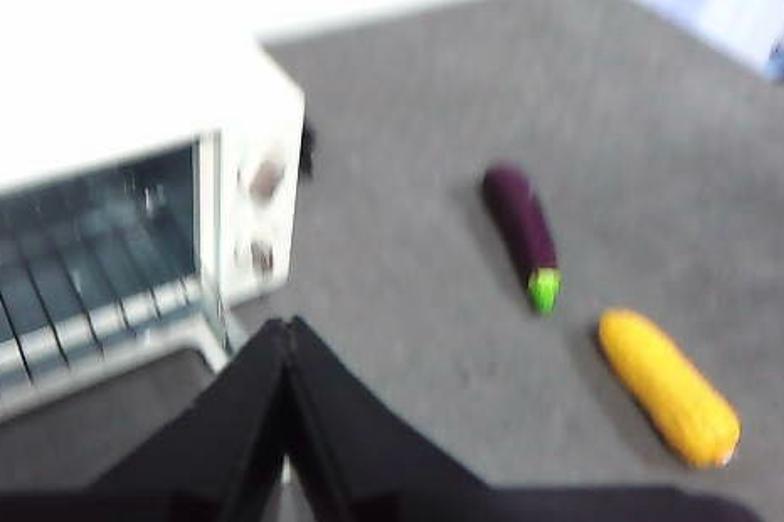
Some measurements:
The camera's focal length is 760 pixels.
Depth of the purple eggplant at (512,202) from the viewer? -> roughly 70.5 cm
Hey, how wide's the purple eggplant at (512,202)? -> roughly 4.0 cm
